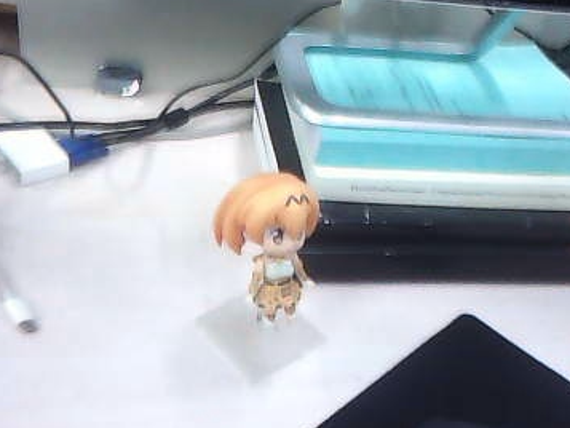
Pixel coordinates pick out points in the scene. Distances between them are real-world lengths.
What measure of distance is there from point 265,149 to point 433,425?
10.95 inches

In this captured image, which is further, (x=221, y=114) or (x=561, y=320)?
(x=221, y=114)

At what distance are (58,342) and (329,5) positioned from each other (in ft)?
1.343

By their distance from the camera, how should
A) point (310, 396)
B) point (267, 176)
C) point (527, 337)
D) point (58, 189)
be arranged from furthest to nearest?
point (58, 189) → point (527, 337) → point (310, 396) → point (267, 176)

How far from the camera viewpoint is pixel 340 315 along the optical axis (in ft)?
1.665

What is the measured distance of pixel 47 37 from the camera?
677mm

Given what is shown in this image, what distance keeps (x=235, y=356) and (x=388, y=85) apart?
0.255m

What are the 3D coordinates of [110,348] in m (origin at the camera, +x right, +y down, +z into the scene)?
(-0.107, 0.083, 0.458)

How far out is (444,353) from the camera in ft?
1.610

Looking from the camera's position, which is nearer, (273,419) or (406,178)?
(273,419)

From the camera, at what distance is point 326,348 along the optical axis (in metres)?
0.481

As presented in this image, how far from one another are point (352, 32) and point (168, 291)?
29.5 centimetres

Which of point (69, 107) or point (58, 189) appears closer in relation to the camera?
point (58, 189)

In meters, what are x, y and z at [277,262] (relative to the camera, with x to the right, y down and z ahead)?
(-0.004, 0.028, 0.417)

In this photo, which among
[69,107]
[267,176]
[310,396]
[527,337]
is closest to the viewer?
[267,176]

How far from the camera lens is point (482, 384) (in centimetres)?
47.4

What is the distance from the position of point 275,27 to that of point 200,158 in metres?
0.161

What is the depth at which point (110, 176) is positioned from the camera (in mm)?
599

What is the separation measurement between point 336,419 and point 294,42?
322 millimetres

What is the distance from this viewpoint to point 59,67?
0.696 m

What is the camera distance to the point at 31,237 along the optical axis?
1.730 feet

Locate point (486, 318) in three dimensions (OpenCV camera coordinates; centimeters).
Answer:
(14.6, 7.6, 52.6)

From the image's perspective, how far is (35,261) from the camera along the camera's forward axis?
1.674ft
